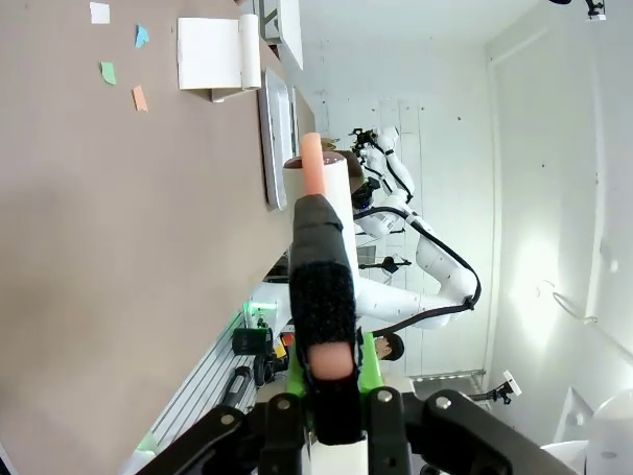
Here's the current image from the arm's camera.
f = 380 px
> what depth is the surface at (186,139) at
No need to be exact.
~46 cm
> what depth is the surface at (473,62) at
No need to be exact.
~378 cm
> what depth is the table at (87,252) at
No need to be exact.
~27 cm
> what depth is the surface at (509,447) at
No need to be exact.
~7 cm
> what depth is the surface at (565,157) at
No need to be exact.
~246 cm
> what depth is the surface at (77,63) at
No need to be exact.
~24 cm
